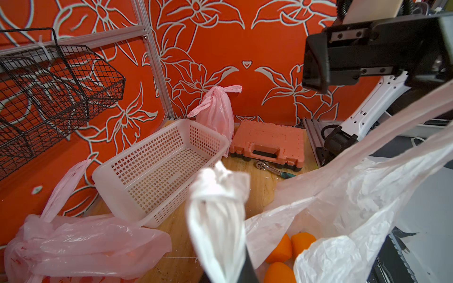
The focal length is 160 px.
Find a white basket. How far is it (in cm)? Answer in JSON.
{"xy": [144, 180], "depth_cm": 54.9}
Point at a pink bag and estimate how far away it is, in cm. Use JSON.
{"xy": [213, 112], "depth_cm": 59.2}
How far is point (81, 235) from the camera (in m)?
0.271
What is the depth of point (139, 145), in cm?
53.8
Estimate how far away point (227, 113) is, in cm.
59.6
